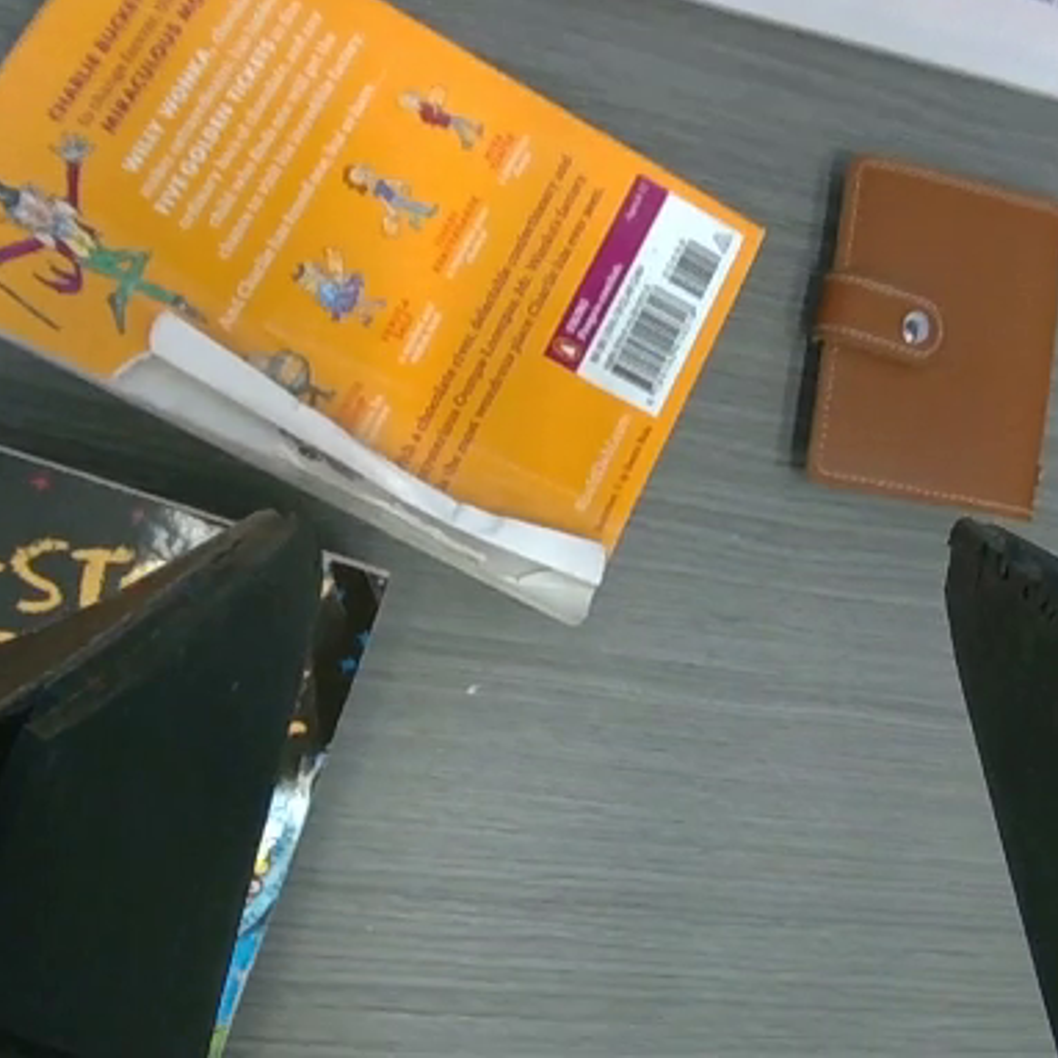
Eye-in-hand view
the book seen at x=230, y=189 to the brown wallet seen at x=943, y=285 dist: 20.8 cm
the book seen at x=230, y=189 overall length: 19.5 cm
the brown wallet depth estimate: 33.7 cm
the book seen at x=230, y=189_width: 12.5 cm
